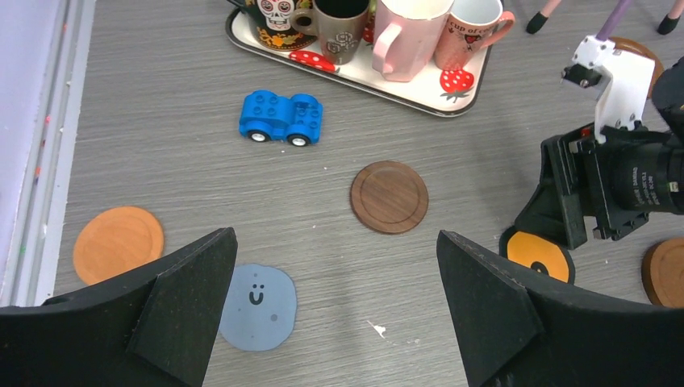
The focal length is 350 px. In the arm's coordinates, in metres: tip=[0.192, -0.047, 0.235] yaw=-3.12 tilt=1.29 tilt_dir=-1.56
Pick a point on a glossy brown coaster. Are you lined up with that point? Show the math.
Glossy brown coaster: at (388, 193)
Where the gripper would land if lowered straight down: (328, 301)
Offset right in the picture ≈ 0.068 m
Offset up in the picture ≈ 0.120 m
Picture right, in the arm's axes = (cos(yaw), sin(yaw)) = (cos(-3.12), sin(-3.12)) = (-1.000, -0.022)
Picture up, in the arm's axes = (-sin(yaw), cos(yaw)) = (0.022, -1.000)
Move = offset right × picture right + offset up × picture up = 0.068 × (-1.000, -0.022) + 0.120 × (0.022, -1.000) = (-0.065, -0.121) m
Goal = tip + move = (0.192, -0.047) + (-0.065, -0.121) = (0.127, -0.168) m
Distance to move = √((-0.065)² + (-0.121)²) = 0.137 m
Lined up (within 0.02 m)? 0.137 ≥ 0.02, so no
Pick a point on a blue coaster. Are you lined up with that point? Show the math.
Blue coaster: at (260, 306)
Where the gripper would land if lowered straight down: (328, 301)
Offset right in the picture ≈ -0.068 m
Offset up in the picture ≈ -0.005 m
Picture right, in the arm's axes = (cos(yaw), sin(yaw)) = (cos(-3.12), sin(-3.12)) = (-1.000, -0.022)
Picture up, in the arm's axes = (-sin(yaw), cos(yaw)) = (0.022, -1.000)
Move = offset right × picture right + offset up × picture up = -0.068 × (-1.000, -0.022) + (-0.005) × (0.022, -1.000) = (0.068, 0.006) m
Goal = tip + move = (0.192, -0.047) + (0.068, 0.006) = (0.260, -0.041) m
Distance to move = √(0.068² + 0.006²) = 0.068 m
Lined up (within 0.02 m)? 0.068 ≥ 0.02, so no
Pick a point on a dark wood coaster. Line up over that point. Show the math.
Dark wood coaster: at (663, 260)
Where the gripper would land if lowered straight down: (328, 301)
Offset right in the picture ≈ 0.371 m
Offset up in the picture ≈ 0.044 m
Picture right, in the arm's axes = (cos(yaw), sin(yaw)) = (cos(-3.12), sin(-3.12)) = (-1.000, -0.022)
Picture up, in the arm's axes = (-sin(yaw), cos(yaw)) = (0.022, -1.000)
Move = offset right × picture right + offset up × picture up = 0.371 × (-1.000, -0.022) + 0.044 × (0.022, -1.000) = (-0.370, -0.052) m
Goal = tip + move = (0.192, -0.047) + (-0.370, -0.052) = (-0.178, -0.099) m
Distance to move = √((-0.370)² + (-0.052)²) = 0.374 m
Lined up before the move (within 0.02 m)? 0.374 ≥ 0.02, so no
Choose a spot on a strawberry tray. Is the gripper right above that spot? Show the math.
Strawberry tray: at (443, 97)
Where the gripper would land if lowered straight down: (328, 301)
Offset right in the picture ≈ 0.149 m
Offset up in the picture ≈ 0.260 m
Picture right, in the arm's axes = (cos(yaw), sin(yaw)) = (cos(-3.12), sin(-3.12)) = (-1.000, -0.022)
Picture up, in the arm's axes = (-sin(yaw), cos(yaw)) = (0.022, -1.000)
Move = offset right × picture right + offset up × picture up = 0.149 × (-1.000, -0.022) + 0.260 × (0.022, -1.000) = (-0.143, -0.263) m
Goal = tip + move = (0.192, -0.047) + (-0.143, -0.263) = (0.049, -0.310) m
Distance to move = √((-0.143)² + (-0.263)²) = 0.299 m
Lined up (within 0.02 m)? 0.299 ≥ 0.02, so no
